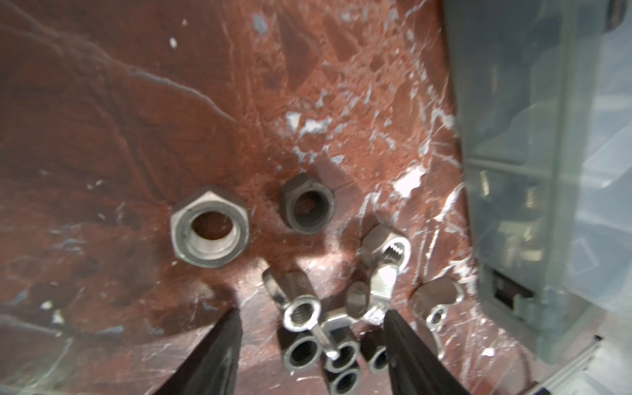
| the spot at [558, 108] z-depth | 7.6 cm |
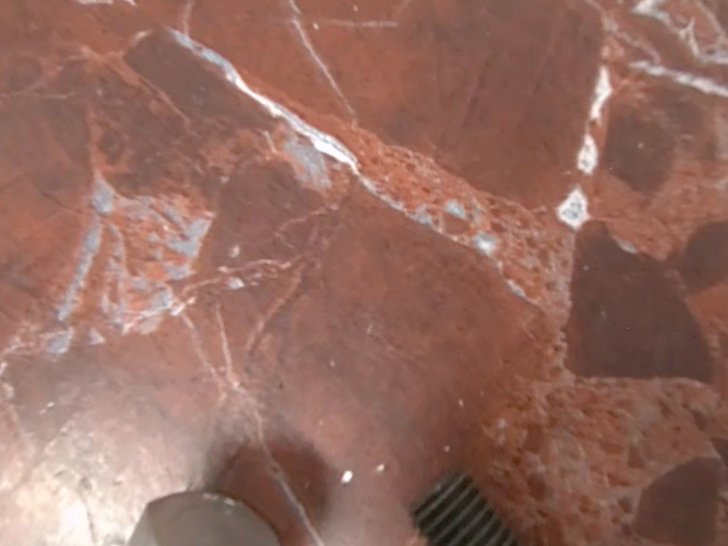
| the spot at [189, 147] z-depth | 12.9 cm |
